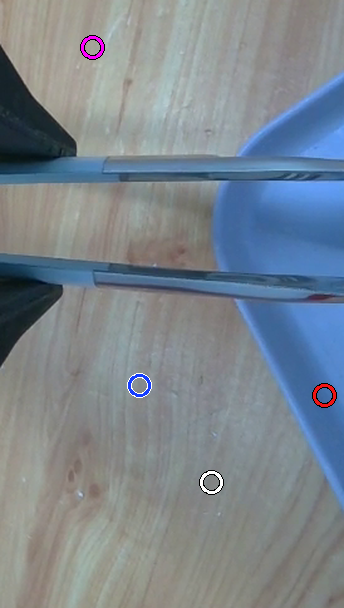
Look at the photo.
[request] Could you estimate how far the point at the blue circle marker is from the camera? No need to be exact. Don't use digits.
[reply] twenty centimetres
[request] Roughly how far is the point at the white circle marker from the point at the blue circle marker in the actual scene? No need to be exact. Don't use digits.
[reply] four centimetres
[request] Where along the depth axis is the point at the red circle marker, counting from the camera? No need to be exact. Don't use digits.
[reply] seventeen centimetres
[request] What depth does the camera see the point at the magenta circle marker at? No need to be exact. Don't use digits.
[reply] twenty centimetres
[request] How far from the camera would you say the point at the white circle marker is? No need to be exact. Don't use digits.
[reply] nineteen centimetres
